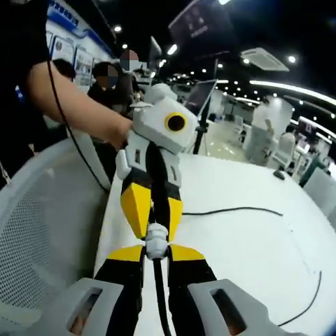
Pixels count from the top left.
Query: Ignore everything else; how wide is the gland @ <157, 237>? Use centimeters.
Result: 1.8 cm
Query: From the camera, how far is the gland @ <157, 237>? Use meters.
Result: 0.112 m
